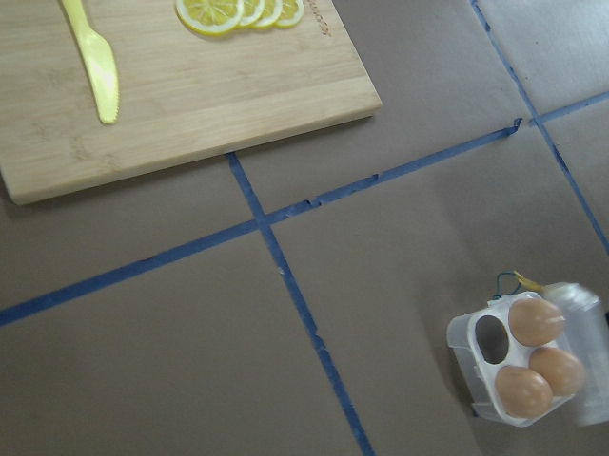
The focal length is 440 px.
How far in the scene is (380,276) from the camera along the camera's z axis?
1.332 ft

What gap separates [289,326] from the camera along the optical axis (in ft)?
1.181

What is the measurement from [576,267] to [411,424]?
0.937 ft

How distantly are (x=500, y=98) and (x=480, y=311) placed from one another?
287 mm

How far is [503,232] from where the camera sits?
0.481 metres

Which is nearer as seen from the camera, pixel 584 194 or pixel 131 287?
pixel 131 287

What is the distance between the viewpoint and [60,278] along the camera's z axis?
12.06 inches

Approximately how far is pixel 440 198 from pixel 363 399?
0.218m

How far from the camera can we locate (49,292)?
30.2cm

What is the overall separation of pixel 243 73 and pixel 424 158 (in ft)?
0.678

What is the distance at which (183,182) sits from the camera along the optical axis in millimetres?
360

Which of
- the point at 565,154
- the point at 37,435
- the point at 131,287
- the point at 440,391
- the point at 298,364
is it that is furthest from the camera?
the point at 565,154

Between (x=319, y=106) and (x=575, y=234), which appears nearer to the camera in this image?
(x=319, y=106)

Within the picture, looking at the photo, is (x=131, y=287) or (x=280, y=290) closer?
(x=131, y=287)

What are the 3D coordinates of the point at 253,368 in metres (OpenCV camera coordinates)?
(-0.039, 0.105, 0.338)

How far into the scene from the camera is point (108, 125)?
1.098ft

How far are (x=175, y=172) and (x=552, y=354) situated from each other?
366 mm

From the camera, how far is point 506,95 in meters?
0.550

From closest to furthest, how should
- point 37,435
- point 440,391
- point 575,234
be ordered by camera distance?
point 37,435
point 440,391
point 575,234

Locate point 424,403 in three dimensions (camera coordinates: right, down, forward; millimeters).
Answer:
(104, 151, 385)

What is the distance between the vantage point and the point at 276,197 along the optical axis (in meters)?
0.389

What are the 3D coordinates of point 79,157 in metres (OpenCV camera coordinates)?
(-0.163, -0.053, 0.321)

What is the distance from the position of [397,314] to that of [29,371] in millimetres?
286
